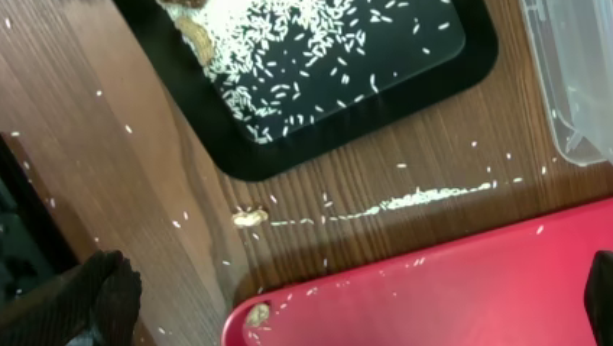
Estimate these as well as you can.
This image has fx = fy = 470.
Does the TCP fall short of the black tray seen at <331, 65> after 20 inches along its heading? no
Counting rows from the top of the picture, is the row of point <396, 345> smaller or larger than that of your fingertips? larger
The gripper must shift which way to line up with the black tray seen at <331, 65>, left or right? left
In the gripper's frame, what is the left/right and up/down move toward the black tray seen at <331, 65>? left: 0.8 inches, then down: 1.6 inches
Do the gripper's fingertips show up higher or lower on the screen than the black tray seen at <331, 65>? lower
